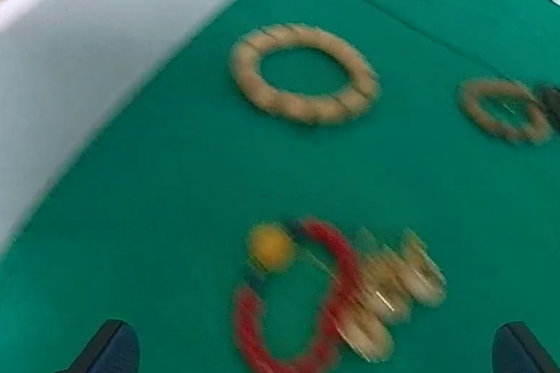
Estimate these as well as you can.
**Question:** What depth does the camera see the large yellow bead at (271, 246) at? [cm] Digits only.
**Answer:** 19.5

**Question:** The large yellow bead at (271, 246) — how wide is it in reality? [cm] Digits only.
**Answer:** 2.1

